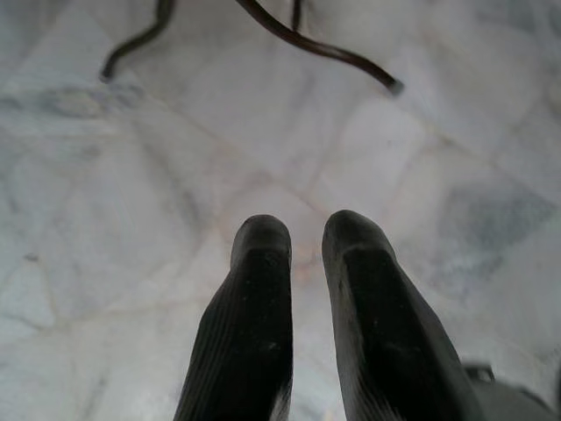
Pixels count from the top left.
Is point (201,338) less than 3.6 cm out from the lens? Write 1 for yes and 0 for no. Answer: 0
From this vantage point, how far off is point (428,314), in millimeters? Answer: 63 mm
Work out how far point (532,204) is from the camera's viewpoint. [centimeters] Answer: 61.5 cm
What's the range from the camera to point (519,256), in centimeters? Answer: 60.2 cm
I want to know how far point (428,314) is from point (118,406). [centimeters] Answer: 75.1 cm
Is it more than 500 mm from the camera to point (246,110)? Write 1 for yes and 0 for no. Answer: 1
